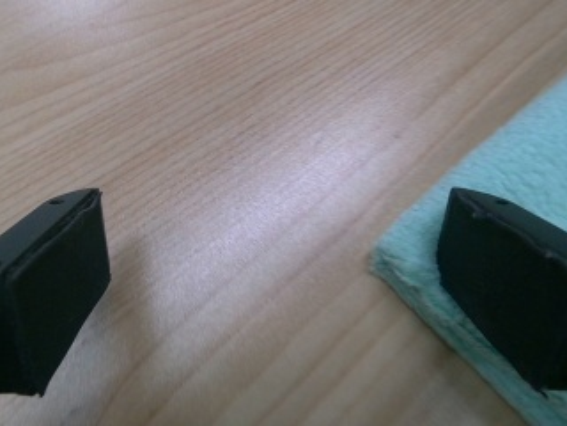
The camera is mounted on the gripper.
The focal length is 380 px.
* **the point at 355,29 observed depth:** 143 mm
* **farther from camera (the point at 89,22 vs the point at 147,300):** the point at 89,22
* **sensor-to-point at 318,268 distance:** 108 mm
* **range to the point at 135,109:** 122 mm
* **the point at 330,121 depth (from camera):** 127 mm
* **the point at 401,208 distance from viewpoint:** 118 mm
